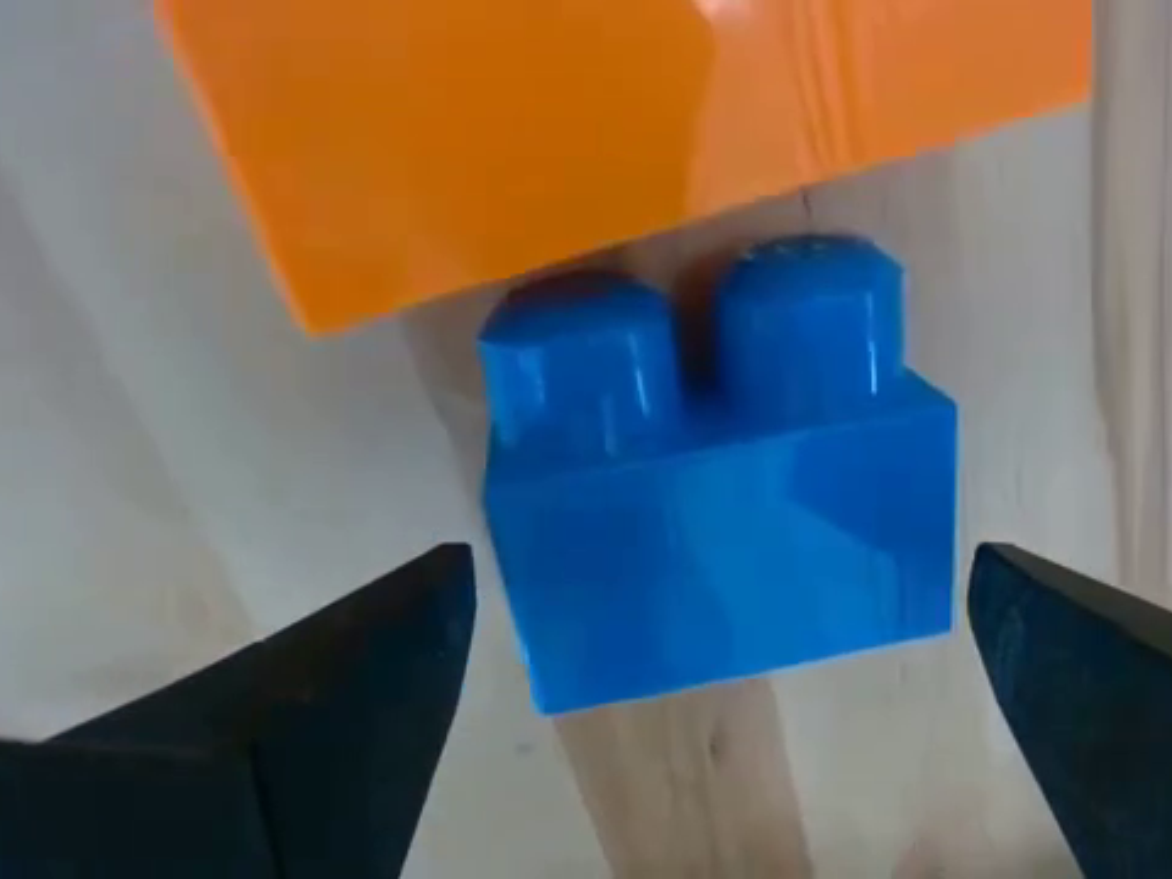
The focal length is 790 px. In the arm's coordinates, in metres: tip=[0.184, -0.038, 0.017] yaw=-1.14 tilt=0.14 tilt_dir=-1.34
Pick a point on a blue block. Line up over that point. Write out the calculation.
Blue block: at (721, 511)
Going straight down, the gripper lands at: (729, 577)
Error right in the picture ≈ -0.002 m
Error up in the picture ≈ 0.012 m
Picture right, in the arm's axes = (cos(yaw), sin(yaw)) = (cos(-1.14), sin(-1.14)) = (0.418, -0.909)
Picture up, in the arm's axes = (-sin(yaw), cos(yaw)) = (0.909, 0.418)
Move = error right × picture right + error up × picture up = -0.002 × (0.418, -0.909) + 0.012 × (0.909, 0.418) = (0.010, 0.007) m
Target = tip + move = (0.184, -0.038) + (0.010, 0.007) = (0.194, -0.031) m
Length of the move = √(0.010² + 0.007²) = 0.012 m
Lined up before the move (within 0.02 m)? 0.012 < 0.02, so yes
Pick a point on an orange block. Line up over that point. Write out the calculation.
Orange block: at (465, 137)
Going straight down, the gripper lands at: (729, 577)
Error right in the picture ≈ -0.031 m
Error up in the picture ≈ 0.057 m
Picture right, in the arm's axes = (cos(yaw), sin(yaw)) = (cos(-1.14), sin(-1.14)) = (0.418, -0.909)
Picture up, in the arm's axes = (-sin(yaw), cos(yaw)) = (0.909, 0.418)
Move = error right × picture right + error up × picture up = -0.031 × (0.418, -0.909) + 0.057 × (0.909, 0.418) = (0.039, 0.052) m
Target = tip + move = (0.184, -0.038) + (0.039, 0.052) = (0.223, 0.014) m
Length of the move = √(0.039² + 0.052²) = 0.065 m
Lined up before the move (within 0.02 m)? 0.065 ≥ 0.02, so no
